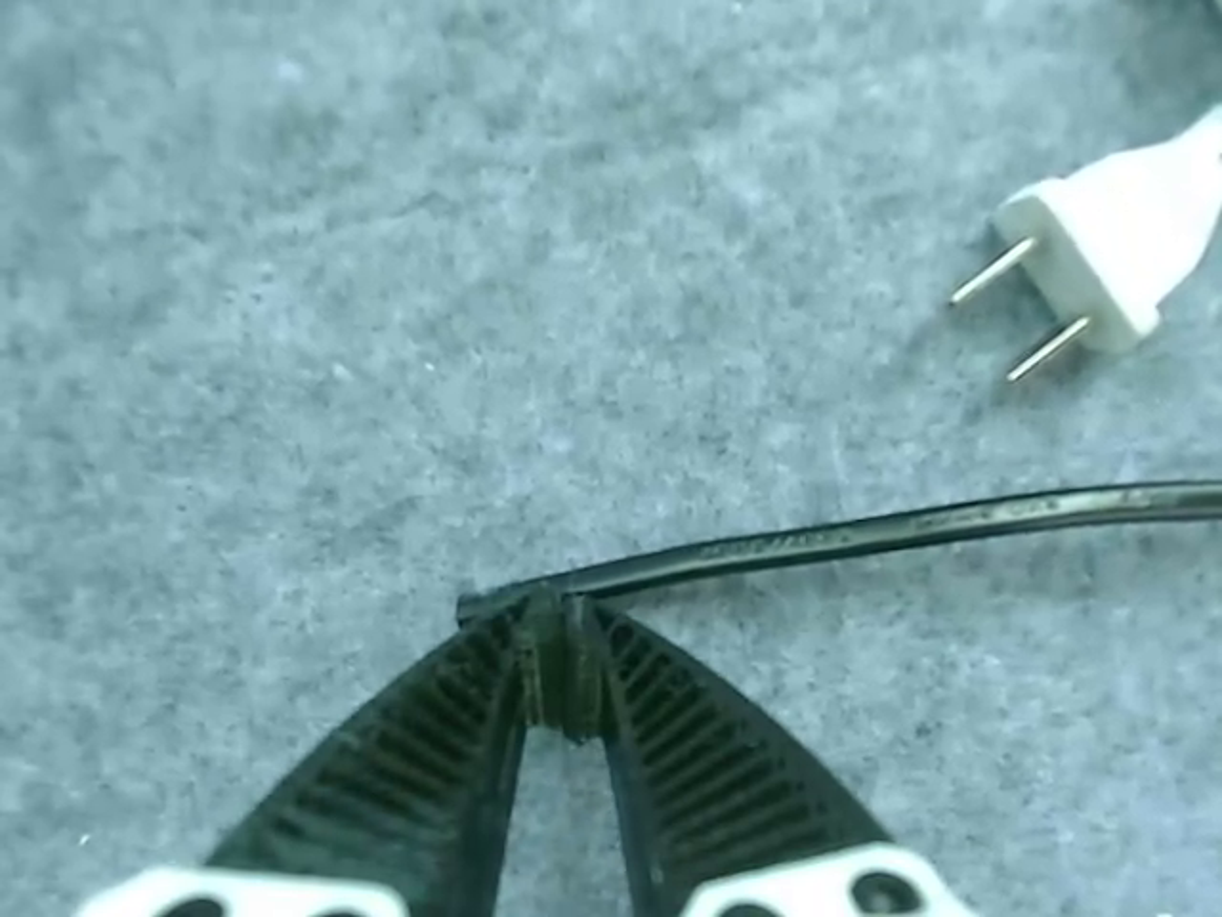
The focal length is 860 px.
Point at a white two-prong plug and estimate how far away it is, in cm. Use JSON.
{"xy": [1110, 237], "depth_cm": 11.1}
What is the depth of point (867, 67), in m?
0.114
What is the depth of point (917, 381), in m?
0.118
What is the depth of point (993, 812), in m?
0.124
